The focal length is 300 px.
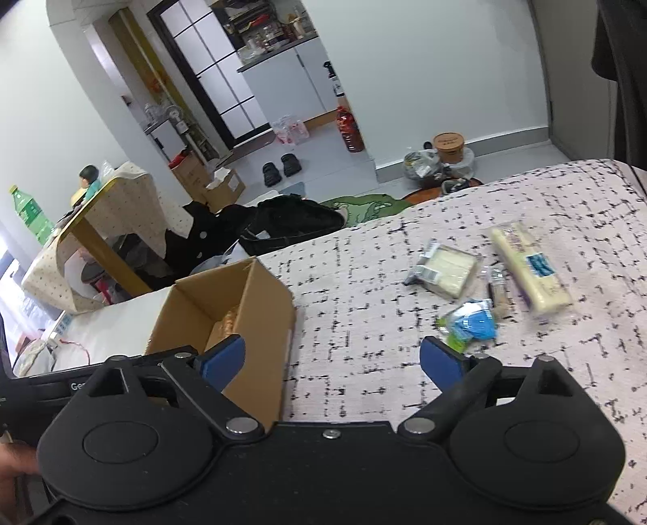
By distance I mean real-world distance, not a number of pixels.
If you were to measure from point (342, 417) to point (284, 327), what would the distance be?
0.412ft

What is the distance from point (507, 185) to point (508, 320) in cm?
21.7

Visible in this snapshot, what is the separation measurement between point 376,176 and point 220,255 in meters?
0.825

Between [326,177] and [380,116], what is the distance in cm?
53.0

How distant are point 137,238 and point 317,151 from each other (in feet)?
4.196

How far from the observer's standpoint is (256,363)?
0.928ft

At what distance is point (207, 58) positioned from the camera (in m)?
2.308

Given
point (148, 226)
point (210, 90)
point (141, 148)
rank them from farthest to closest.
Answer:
point (210, 90) → point (141, 148) → point (148, 226)

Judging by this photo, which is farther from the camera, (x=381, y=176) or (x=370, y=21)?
(x=381, y=176)

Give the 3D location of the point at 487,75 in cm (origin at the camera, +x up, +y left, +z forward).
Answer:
(82.5, -67.5, 98.5)

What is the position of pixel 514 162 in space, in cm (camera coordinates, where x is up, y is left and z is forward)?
(47.0, -82.6, 112.2)

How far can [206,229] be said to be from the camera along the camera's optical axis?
4.646 ft

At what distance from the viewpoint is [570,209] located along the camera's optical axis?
28.8 centimetres

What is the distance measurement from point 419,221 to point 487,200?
10.3 centimetres

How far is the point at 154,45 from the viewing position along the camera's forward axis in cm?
208.3

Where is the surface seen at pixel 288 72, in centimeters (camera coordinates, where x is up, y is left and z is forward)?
(154.8, 34.3, 204.4)

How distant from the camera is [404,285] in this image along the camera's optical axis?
33.8cm

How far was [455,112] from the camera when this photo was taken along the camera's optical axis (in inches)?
45.03

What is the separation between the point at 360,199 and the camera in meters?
1.368

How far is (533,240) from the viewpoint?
26.6cm

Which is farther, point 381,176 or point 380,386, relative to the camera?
point 381,176

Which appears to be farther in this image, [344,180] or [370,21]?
[344,180]

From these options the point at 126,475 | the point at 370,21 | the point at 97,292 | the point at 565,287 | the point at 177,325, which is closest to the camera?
the point at 126,475
